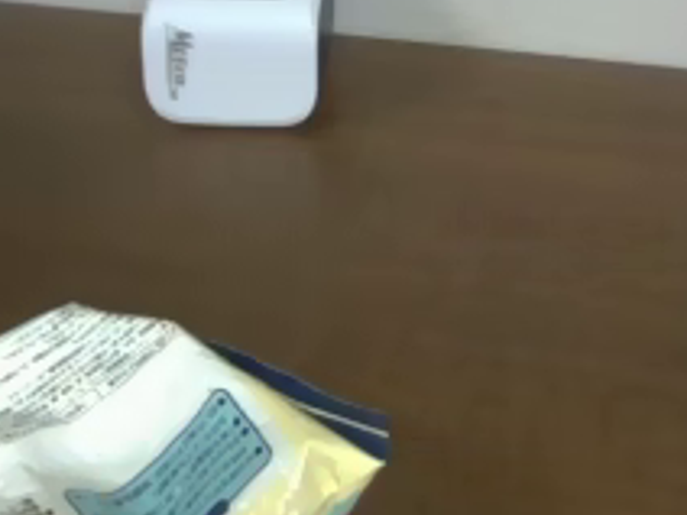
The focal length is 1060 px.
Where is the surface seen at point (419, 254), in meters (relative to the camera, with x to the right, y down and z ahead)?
(0.033, -0.002, 0.451)

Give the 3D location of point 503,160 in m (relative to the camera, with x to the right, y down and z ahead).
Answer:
(0.081, -0.049, 0.518)

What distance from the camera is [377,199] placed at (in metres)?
0.49

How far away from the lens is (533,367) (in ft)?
1.27

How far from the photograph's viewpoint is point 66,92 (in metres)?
0.60

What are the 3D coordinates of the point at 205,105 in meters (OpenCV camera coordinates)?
(-0.070, -0.079, 0.545)

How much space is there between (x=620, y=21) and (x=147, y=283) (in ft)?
1.07

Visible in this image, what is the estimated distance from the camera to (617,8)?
59.5 centimetres

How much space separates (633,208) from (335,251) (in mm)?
139

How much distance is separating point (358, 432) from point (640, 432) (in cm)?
12.0

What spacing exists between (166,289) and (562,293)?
0.524 feet

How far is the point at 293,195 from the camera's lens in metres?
0.49

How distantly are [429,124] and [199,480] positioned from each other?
30.3 centimetres

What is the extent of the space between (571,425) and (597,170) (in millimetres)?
183

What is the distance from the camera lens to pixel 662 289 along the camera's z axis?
42.2 centimetres

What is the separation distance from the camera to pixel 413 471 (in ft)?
1.13

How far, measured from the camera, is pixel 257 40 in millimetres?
524

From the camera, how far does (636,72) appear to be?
0.60 metres
